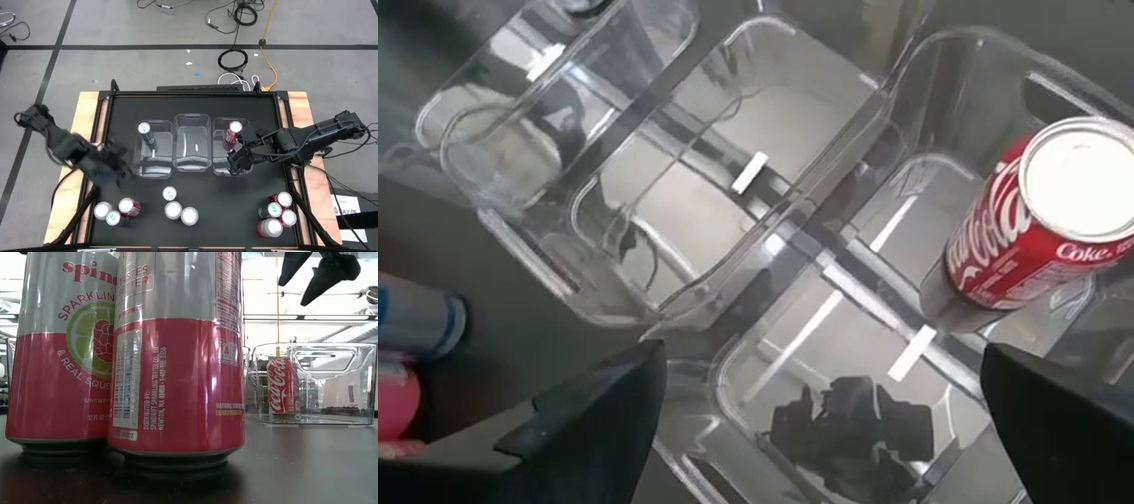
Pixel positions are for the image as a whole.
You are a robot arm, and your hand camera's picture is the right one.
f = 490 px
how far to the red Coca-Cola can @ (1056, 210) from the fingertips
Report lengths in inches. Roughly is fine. It measures 6 in.
